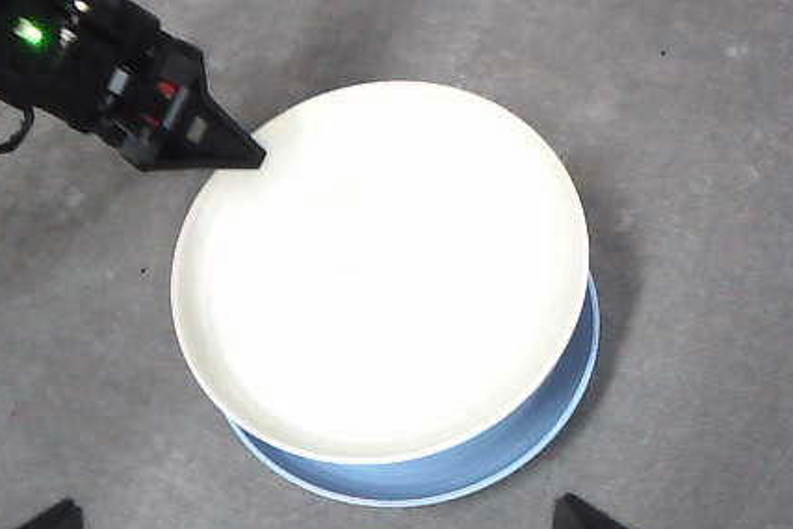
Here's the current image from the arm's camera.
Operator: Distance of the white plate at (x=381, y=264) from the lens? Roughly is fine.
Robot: 42 cm
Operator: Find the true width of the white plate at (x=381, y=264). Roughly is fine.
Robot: 20 cm
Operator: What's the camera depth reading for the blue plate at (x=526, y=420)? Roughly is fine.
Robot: 39 cm
